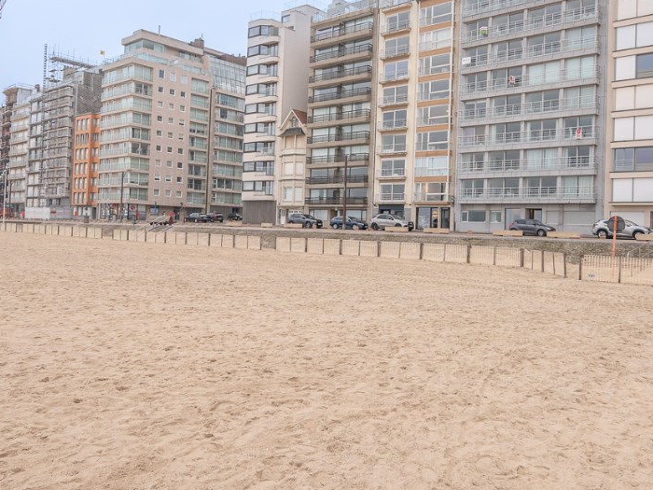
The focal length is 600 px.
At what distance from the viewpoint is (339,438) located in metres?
6.62

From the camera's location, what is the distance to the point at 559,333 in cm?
1254

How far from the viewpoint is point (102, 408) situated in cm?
736

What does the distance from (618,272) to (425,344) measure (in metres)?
16.2

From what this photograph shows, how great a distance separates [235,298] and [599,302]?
10.5 m

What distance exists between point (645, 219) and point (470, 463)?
1975 inches

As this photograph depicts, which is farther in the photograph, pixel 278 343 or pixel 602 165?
pixel 602 165

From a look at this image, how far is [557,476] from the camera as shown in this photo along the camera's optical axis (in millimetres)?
5808

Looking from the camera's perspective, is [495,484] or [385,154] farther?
[385,154]

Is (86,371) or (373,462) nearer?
(373,462)

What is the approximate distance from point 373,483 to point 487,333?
24.1 feet

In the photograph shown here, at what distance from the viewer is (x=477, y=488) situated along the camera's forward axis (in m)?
5.54

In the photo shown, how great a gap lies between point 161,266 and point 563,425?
20540mm

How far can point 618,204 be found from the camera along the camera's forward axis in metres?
50.5

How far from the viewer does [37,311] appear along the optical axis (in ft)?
44.4

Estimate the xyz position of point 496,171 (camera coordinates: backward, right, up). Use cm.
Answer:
(-5918, 1724, 758)

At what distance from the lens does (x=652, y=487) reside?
18.3ft

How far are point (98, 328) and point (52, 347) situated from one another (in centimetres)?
174

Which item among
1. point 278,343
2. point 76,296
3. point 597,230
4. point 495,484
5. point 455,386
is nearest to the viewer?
point 495,484

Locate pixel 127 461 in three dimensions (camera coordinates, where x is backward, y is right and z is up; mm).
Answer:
(-5941, -1899, -2053)

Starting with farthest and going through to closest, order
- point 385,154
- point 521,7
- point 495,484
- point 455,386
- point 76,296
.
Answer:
point 385,154, point 521,7, point 76,296, point 455,386, point 495,484

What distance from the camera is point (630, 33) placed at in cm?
5043

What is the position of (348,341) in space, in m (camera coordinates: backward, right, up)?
(-11.43, 0.44, -1.78)
